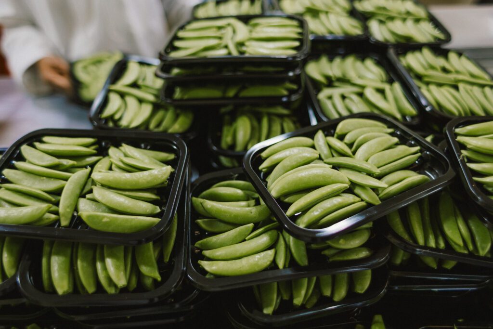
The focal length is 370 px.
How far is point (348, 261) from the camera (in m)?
0.37
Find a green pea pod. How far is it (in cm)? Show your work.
Position in the image: (240, 265)
Edge pixels: (205, 269), (273, 258)
Apparent span = √((273 − 205)² + (269 − 258)²) = 69 px
Real span ≈ 6.8 cm
Depth = focal length × real span / apparent span = 370 × 6.8 / 69 = 36.5 cm
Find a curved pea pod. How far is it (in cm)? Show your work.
Position in the image: (118, 222)
Edge pixels: (79, 215), (155, 224)
Apparent span = √((155 − 79)² + (224 − 215)²) = 77 px
Real span ≈ 7.2 cm
Depth = focal length × real span / apparent span = 370 × 7.2 / 77 = 34.6 cm
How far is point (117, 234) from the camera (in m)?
0.34
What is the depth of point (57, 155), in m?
0.43
